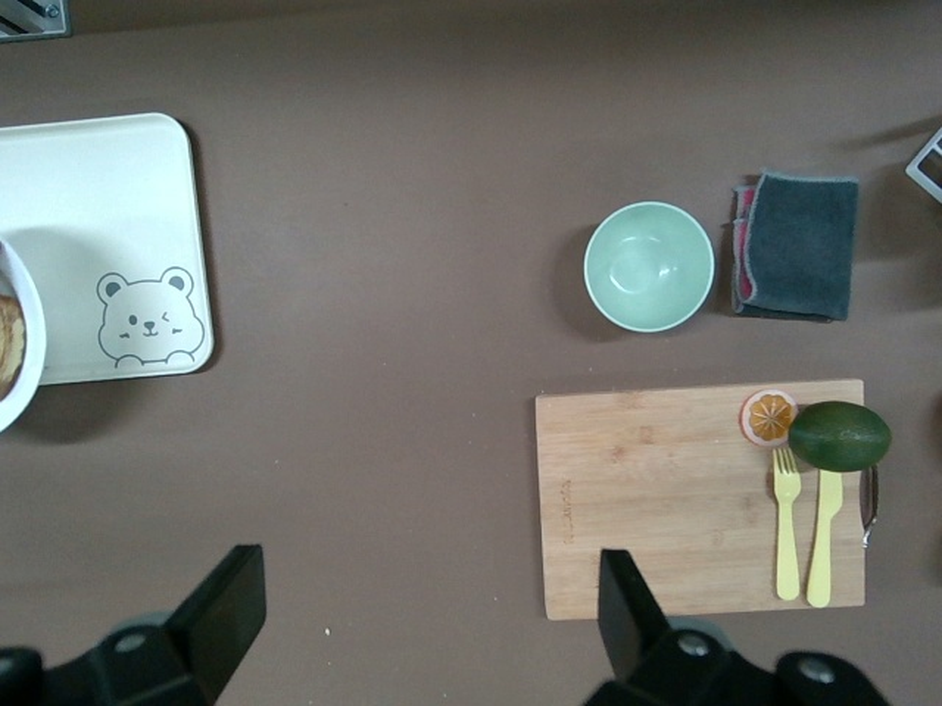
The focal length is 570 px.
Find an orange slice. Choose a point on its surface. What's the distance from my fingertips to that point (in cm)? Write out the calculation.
Where the fingertips would meet: at (437, 562), depth ≈ 16.4 cm
Orange slice: at (767, 415), depth ≈ 56.6 cm
Ahead = object depth - fingertip depth = 56.6 - 16.4 = 40.2 cm
Right of the fingertips ≈ 30.3 cm
Down from the fingertips ≈ 0.0 cm
Total distance = √(ahead² + right² + down²) = √(40.2² + 30.3² + 0.0²) = 50.3 cm
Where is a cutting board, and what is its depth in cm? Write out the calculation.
Position in the image: (652, 474)
Edge pixels: (698, 387), (709, 612)
Apparent size = √((709 - 698)² + (612 - 387)²) = 225 px
Physical size ≈ 23.8 cm
Distance from the camera = focal length · physical size / apparent size = 570 · 23.8 / 225 = 60.3 cm
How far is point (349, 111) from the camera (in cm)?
57.6
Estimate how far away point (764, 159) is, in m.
0.56
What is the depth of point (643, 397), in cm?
57.4
